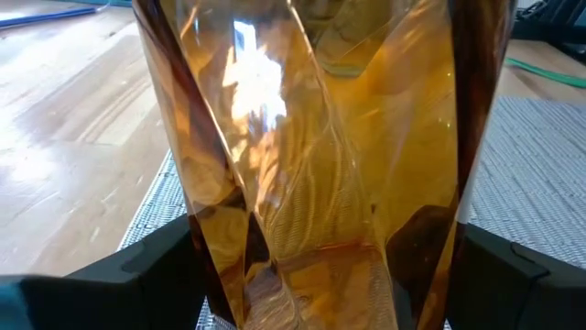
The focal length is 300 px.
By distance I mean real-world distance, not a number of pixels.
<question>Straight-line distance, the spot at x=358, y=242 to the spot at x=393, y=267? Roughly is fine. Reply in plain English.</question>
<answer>About 1 cm, straight-line.</answer>
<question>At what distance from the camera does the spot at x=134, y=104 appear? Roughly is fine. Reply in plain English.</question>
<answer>20 cm, roughly.</answer>
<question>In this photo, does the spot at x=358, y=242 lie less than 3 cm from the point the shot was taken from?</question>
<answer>No</answer>
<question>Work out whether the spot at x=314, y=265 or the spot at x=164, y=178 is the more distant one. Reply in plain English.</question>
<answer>The spot at x=164, y=178 is more distant.</answer>
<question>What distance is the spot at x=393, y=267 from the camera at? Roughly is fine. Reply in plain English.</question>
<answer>7 cm from the camera.</answer>
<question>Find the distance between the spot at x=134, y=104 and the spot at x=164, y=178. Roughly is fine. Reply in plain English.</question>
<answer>It comes to 8 cm.</answer>
